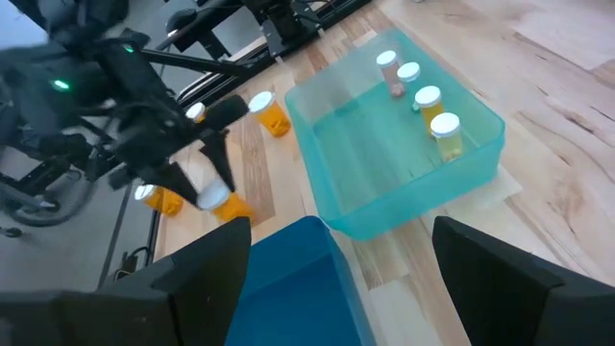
> How far apart sideways are the gripper tips and the small bottle near 445,123, and in what direction? (in centimetres)
Right: 11.9 cm.
> how far in front of the tool tip is the small bottle near 445,123, along the approach
(in centimetres)
20.6 cm.
